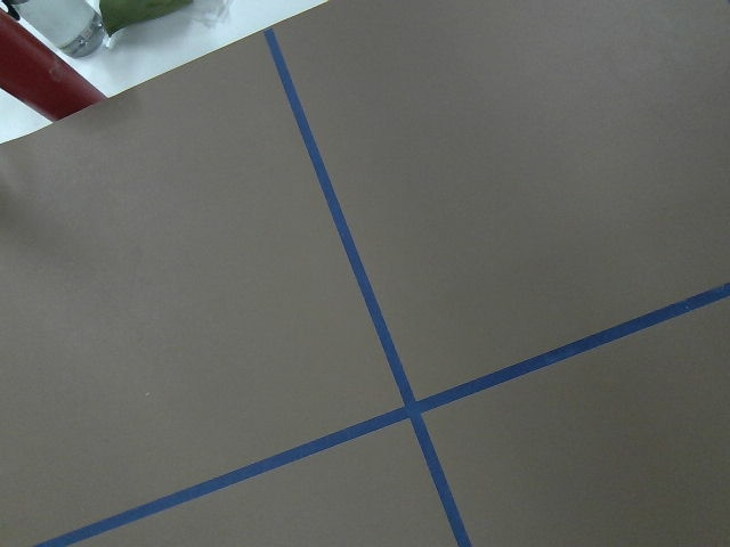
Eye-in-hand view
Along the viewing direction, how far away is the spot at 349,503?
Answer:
16.8 in
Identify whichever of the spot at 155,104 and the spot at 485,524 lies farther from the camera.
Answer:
the spot at 155,104
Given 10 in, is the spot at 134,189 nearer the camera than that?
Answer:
no
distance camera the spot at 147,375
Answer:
18.6 in
